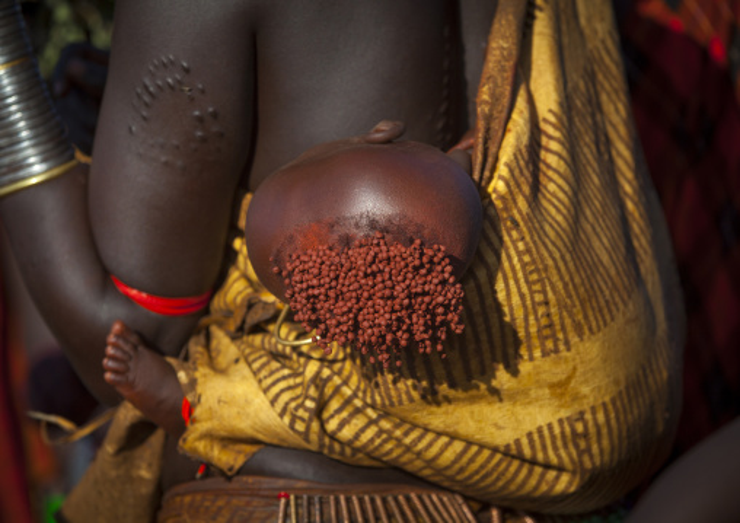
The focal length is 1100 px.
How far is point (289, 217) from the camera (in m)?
0.69
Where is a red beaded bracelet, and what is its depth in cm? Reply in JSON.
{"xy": [163, 302], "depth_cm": 88.3}
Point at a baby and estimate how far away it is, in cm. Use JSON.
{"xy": [343, 257], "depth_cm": 67.2}
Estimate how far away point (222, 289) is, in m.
0.92
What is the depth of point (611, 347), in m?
0.84
